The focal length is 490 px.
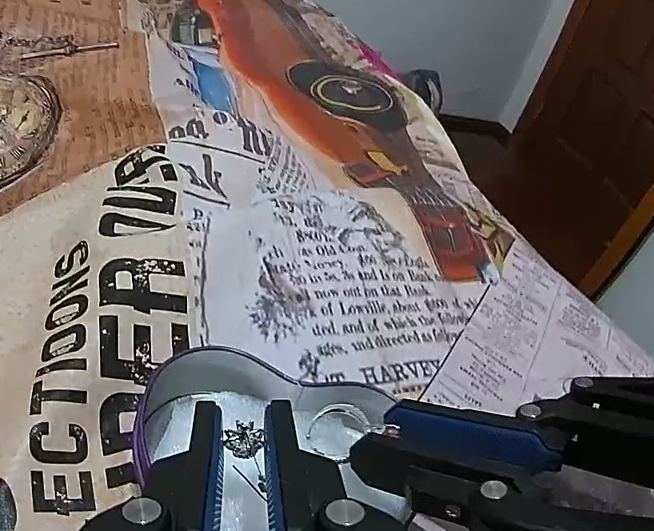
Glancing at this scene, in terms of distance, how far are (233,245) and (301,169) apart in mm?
163

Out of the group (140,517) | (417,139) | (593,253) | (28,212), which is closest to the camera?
(140,517)

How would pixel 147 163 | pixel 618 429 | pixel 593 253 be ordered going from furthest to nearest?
pixel 593 253
pixel 147 163
pixel 618 429

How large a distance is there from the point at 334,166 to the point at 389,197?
0.16 metres

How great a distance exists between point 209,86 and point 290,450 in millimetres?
475

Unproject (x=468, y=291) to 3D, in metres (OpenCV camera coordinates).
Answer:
(0.088, 0.015, 0.295)

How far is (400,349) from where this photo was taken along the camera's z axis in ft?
0.79

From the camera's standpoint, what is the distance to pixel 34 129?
1.233 feet

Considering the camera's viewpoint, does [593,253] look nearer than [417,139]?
No

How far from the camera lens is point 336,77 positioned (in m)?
0.62

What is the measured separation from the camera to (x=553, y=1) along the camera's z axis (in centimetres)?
175.3

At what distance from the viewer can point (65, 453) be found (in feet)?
0.49

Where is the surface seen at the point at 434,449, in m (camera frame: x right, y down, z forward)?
(0.031, 0.051, 0.129)

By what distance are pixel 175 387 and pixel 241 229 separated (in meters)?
0.12

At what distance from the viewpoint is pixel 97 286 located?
0.20 m

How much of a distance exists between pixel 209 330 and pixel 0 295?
0.11 meters

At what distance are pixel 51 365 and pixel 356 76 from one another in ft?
1.87

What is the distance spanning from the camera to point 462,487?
11.7cm

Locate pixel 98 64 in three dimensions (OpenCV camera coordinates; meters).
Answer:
(-0.214, -0.201, 0.413)

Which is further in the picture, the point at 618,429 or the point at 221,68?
the point at 221,68

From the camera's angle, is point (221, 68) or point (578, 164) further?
point (578, 164)

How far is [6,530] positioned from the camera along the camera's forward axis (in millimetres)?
121

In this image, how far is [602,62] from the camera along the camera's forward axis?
5.337 ft
